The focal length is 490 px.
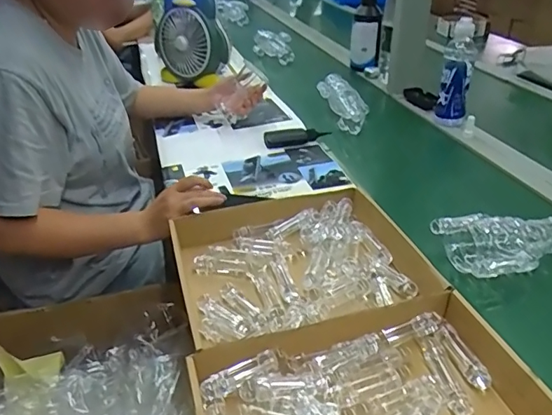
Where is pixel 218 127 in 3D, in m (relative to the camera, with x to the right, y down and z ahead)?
(-0.140, -0.194, 1.183)

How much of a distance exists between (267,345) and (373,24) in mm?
1278

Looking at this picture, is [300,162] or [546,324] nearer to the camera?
[546,324]

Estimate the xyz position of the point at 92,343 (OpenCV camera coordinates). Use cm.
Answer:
(-31.2, 23.2, 83.5)

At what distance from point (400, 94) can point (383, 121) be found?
0.10m

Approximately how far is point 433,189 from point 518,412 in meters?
0.83

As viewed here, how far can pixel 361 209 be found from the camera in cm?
76.5

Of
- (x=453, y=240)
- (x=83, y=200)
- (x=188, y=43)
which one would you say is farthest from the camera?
(x=188, y=43)

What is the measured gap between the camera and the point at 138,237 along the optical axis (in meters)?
0.80

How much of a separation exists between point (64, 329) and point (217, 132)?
0.56m

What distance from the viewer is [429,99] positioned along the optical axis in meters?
1.36

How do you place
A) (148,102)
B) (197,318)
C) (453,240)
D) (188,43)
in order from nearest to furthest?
(197,318) < (453,240) < (148,102) < (188,43)

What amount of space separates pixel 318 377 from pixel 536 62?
4.726ft

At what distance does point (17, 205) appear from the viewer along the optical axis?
748 millimetres

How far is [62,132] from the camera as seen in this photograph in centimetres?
85.0

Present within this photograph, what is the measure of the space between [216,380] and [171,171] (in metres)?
0.58

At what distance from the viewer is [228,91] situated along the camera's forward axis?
1.15 meters

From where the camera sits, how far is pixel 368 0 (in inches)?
58.89

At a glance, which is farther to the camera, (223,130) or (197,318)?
(223,130)

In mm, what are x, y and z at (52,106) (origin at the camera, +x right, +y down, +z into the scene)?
(-372, -168, 815)

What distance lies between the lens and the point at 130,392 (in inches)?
30.76

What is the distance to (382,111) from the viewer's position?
145.4 cm

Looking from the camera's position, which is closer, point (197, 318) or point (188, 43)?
point (197, 318)
